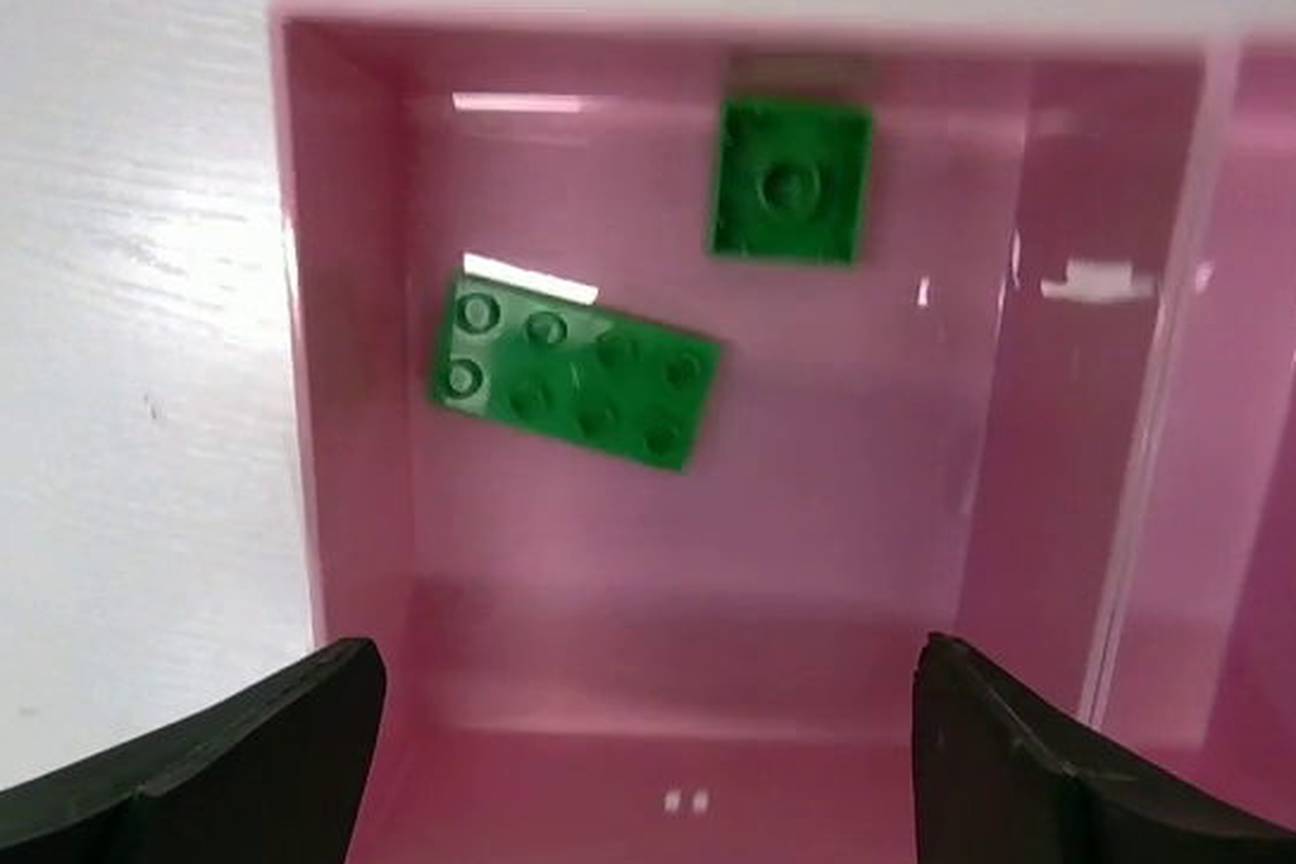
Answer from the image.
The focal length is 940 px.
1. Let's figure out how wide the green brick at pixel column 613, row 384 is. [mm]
around 31 mm
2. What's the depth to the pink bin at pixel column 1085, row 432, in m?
around 0.180 m
